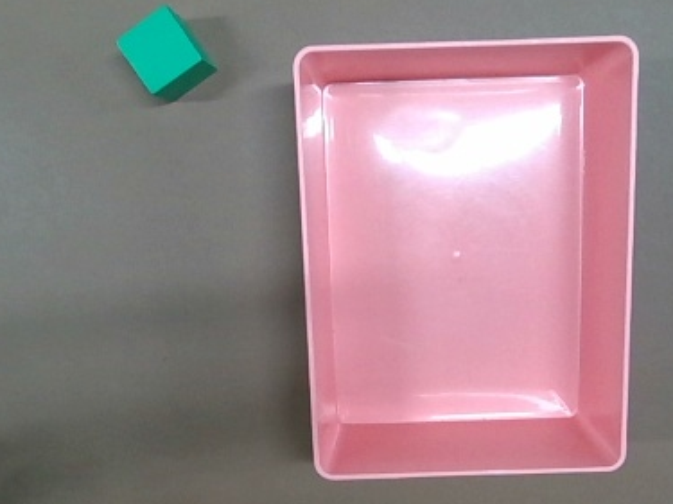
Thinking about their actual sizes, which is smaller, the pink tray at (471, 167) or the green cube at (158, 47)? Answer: green cube
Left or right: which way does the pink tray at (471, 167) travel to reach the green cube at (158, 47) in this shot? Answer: left
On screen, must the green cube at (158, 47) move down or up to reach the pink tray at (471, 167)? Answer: down
